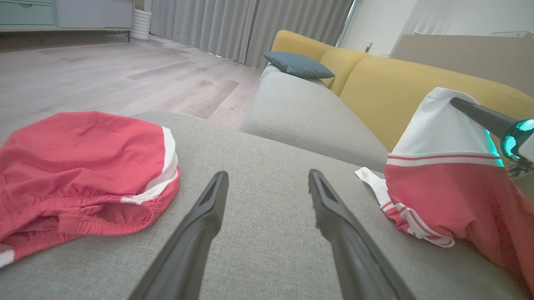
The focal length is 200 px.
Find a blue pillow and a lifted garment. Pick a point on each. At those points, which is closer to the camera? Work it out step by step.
Blue pillow: pixel (298, 64), depth ≈ 161.9 cm
Lifted garment: pixel (442, 187), depth ≈ 27.1 cm
Depths: 27.1 < 161.9
Closer to the camera: lifted garment
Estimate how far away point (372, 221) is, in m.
0.311
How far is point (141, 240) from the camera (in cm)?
19.7
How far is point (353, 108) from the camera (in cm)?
127.9
